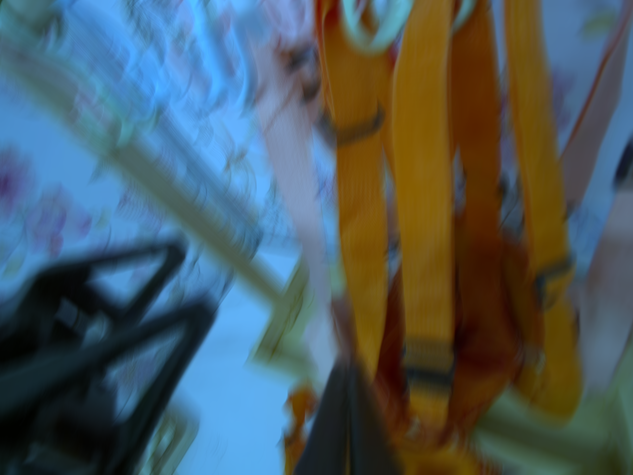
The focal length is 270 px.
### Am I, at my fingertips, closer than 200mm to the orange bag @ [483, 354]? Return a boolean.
False

